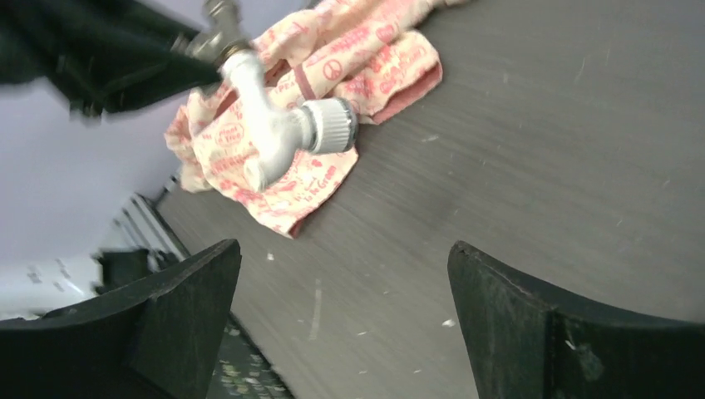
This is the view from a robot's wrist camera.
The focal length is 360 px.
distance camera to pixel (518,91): 18.0 inches.
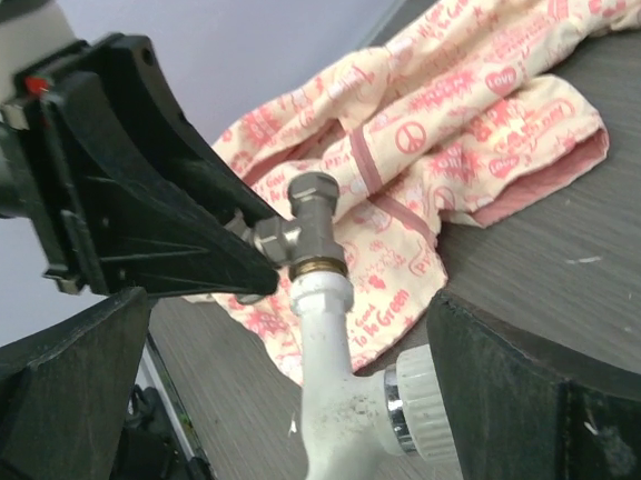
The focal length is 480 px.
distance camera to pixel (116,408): 4.8 inches.
